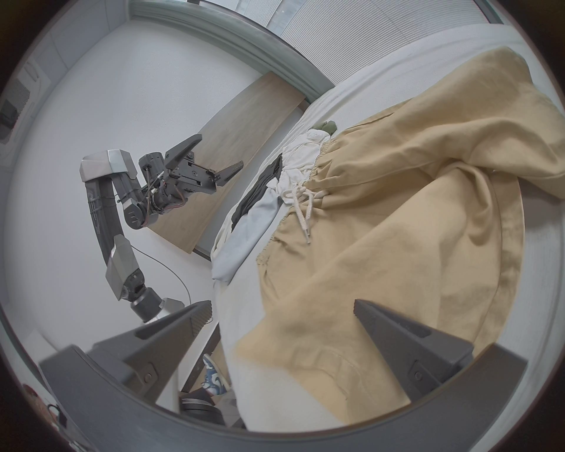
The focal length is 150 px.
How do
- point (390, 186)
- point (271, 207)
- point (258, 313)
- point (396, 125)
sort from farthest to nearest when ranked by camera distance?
point (271, 207) → point (258, 313) → point (390, 186) → point (396, 125)

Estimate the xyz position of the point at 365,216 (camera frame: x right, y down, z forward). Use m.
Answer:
(0.089, -0.010, 0.150)

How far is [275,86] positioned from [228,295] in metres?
1.406

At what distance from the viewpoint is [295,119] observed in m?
1.057

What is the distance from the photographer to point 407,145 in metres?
0.088

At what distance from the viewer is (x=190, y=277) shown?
91.2cm

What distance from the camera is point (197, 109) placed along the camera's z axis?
0.793 m

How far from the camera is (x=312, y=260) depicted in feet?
0.607

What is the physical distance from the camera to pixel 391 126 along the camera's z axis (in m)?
0.097

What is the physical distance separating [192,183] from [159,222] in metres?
0.762

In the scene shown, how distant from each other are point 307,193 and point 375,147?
0.428 ft

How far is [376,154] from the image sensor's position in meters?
0.112

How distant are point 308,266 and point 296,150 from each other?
30.6 centimetres

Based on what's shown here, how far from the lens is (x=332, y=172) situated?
6.87 inches

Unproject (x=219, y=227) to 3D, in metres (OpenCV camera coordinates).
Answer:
(-0.383, 0.007, 0.903)

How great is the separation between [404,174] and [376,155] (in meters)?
0.029

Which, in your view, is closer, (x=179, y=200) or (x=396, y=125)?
(x=396, y=125)

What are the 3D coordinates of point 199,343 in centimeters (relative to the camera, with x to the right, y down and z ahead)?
(-66.8, 94.6, 94.8)

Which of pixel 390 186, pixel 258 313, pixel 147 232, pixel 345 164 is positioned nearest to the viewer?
pixel 390 186

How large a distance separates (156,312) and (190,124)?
3.456 ft

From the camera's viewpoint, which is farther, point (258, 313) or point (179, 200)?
point (179, 200)

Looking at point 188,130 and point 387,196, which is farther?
point 188,130

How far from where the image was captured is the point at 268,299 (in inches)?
7.51
